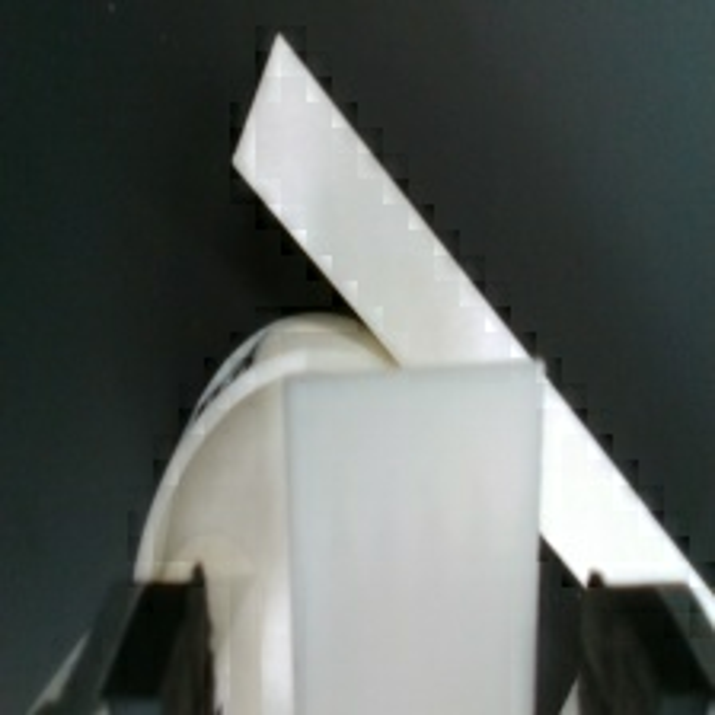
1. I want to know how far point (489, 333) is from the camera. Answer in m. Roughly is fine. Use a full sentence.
The range from the camera to point (489, 333) is 0.13 metres.
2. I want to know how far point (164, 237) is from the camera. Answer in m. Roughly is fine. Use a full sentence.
The range from the camera to point (164, 237) is 0.15 metres.
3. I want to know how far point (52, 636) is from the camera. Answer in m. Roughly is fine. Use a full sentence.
The range from the camera to point (52, 636) is 0.16 metres.
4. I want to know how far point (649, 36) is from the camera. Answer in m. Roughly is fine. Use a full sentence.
The range from the camera to point (649, 36) is 0.16 metres.
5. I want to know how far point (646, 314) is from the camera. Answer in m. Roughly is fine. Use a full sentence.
The range from the camera to point (646, 314) is 0.17 metres.
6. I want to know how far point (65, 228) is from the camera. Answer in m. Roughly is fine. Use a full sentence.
The range from the camera to point (65, 228) is 0.15 metres.
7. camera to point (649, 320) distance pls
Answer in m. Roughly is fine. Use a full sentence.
From where the picture was taken, point (649, 320) is about 0.17 metres away.
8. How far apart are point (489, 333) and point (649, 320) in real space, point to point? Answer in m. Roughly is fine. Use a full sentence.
Measured point to point, point (489, 333) and point (649, 320) are 0.07 metres apart.
